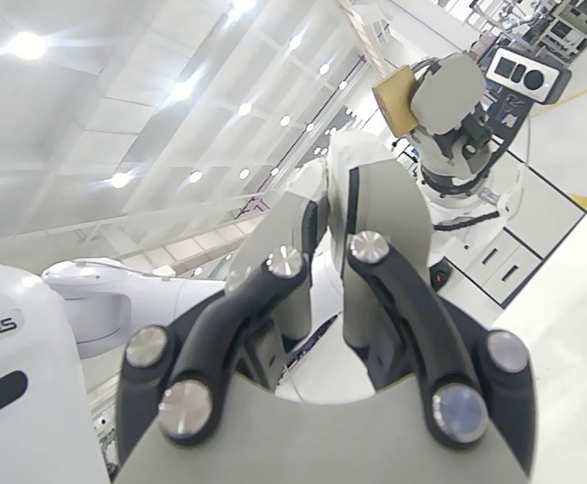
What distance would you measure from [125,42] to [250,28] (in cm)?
155.4

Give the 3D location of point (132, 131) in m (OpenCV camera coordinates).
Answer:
(-1.839, -1.237, 4.102)

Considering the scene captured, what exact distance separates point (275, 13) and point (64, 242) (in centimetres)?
402.4

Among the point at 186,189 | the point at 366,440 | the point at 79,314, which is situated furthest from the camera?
the point at 186,189

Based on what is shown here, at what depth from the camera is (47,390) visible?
1.250ft

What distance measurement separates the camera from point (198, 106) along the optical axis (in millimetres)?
4534

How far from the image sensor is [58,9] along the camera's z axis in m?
2.598

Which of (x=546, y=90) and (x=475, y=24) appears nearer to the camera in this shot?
(x=546, y=90)

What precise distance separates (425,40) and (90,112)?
4.353m

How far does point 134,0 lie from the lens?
2.946 meters

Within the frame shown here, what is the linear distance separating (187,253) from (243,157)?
77.92 inches

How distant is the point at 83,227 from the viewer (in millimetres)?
4867

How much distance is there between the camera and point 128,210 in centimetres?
520.3

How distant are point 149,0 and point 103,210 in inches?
111.46

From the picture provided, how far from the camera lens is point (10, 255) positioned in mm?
4297

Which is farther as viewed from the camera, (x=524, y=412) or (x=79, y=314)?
(x=79, y=314)

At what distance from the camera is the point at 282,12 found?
14.483 ft

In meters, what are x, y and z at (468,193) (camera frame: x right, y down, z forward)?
(0.172, -0.045, 0.352)

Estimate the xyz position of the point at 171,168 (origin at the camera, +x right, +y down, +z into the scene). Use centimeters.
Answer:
(-171.0, -100.0, 516.3)

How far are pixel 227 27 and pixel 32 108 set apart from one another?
2.177 meters

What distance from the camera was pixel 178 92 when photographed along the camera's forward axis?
4272mm

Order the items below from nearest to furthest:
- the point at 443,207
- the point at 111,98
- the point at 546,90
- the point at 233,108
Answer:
the point at 546,90, the point at 443,207, the point at 111,98, the point at 233,108
